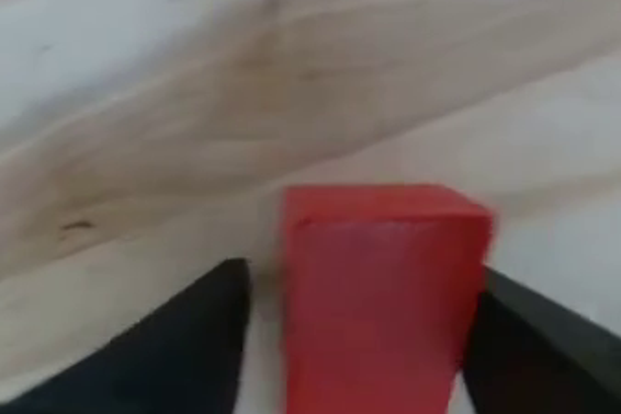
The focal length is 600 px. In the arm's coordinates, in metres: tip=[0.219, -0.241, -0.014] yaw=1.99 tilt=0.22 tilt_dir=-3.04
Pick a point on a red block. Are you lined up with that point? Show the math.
Red block: pixel (379, 311)
Going straight down, the gripper lands at: (354, 287)
Offset right in the image: about 0.000 m
Offset up in the image: about 0.003 m
Image right, in the arm's axes = (cos(yaw), sin(yaw)) = (cos(1.99), sin(1.99)) = (-0.407, 0.913)
Image up, in the arm's axes = (-sin(yaw), cos(yaw)) = (-0.913, -0.407)
Move = offset right * image right + offset up * image up = 0.000 * (-0.407, 0.913) + 0.003 * (-0.913, -0.407) = (-0.003, -0.001) m
Target = tip + move = (0.219, -0.241) + (-0.003, -0.001) = (0.216, -0.242) m
Distance to move = sqrt((-0.003)^2 + (-0.001)^2) = 0.003 m
Lined up (within 0.02 m)? 0.003 < 0.02, so yes
